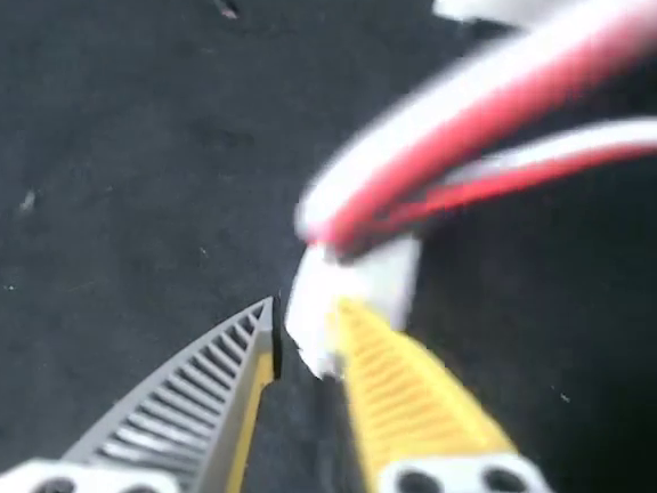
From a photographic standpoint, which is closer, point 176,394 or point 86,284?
point 176,394

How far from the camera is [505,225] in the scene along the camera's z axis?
16.9 centimetres

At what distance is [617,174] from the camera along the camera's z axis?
0.530 feet

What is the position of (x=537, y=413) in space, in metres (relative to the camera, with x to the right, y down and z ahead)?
(0.065, 0.052, 0.168)

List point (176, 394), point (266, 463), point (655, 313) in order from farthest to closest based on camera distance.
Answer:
point (266, 463) > point (655, 313) > point (176, 394)

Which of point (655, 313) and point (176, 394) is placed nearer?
point (176, 394)

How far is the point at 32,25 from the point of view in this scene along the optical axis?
20.4 centimetres

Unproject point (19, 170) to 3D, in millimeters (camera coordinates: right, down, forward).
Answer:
(-127, -31, 207)

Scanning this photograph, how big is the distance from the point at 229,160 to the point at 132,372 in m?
0.090

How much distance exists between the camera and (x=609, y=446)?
0.536 ft

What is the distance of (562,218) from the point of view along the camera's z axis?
165 mm

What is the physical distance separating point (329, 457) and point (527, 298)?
8.6 centimetres

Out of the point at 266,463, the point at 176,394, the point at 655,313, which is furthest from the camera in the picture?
the point at 266,463

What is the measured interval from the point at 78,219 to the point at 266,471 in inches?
4.73

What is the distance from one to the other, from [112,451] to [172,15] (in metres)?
0.164

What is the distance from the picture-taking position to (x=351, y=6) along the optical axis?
0.580ft

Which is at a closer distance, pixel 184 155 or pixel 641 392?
pixel 641 392

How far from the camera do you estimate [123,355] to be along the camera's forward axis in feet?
0.653

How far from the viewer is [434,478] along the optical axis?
76mm

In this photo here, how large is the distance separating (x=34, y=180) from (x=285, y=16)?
0.120 m

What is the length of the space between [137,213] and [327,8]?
0.103 meters

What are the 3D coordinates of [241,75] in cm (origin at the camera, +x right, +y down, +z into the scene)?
(-3.2, -6.2, 18.6)

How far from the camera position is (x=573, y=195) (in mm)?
164
